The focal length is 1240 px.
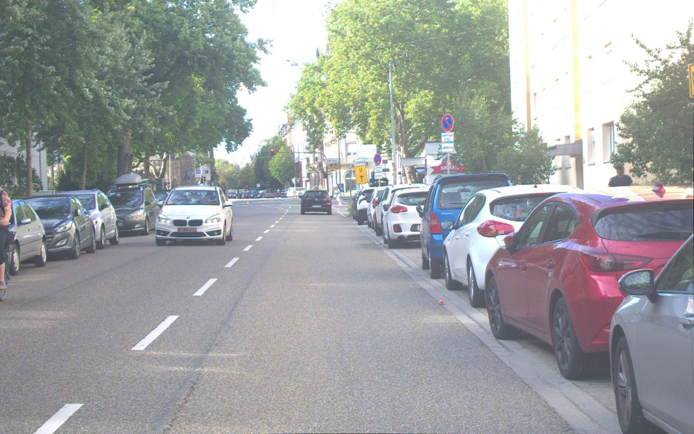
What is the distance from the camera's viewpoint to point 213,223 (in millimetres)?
32113

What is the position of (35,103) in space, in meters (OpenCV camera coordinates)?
(-10.66, -3.75, 42.77)

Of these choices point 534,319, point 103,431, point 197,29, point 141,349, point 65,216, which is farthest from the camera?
point 197,29

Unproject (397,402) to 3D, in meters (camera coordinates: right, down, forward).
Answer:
(0.38, 1.34, 8.83)

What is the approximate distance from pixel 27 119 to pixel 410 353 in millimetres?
33462

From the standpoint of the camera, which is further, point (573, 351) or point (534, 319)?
point (534, 319)

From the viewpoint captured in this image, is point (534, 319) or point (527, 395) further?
point (534, 319)

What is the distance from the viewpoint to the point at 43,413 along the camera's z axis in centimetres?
853

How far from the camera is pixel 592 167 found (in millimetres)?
51212

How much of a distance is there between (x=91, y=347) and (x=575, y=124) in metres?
44.8

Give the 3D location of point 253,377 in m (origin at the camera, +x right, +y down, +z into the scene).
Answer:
(-0.73, 1.33, 10.02)

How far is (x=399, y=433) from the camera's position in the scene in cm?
781

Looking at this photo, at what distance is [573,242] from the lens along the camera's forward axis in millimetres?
9374

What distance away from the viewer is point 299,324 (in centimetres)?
1402

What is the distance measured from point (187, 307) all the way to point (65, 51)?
30200 mm

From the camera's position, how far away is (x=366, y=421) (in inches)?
325

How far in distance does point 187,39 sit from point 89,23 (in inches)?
912

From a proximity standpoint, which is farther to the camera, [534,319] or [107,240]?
[107,240]

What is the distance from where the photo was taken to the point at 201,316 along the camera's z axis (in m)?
14.7

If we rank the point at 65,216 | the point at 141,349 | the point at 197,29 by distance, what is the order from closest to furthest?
the point at 141,349
the point at 65,216
the point at 197,29

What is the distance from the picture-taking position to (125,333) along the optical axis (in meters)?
13.1

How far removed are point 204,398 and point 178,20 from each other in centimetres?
5773

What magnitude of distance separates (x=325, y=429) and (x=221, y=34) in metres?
57.4
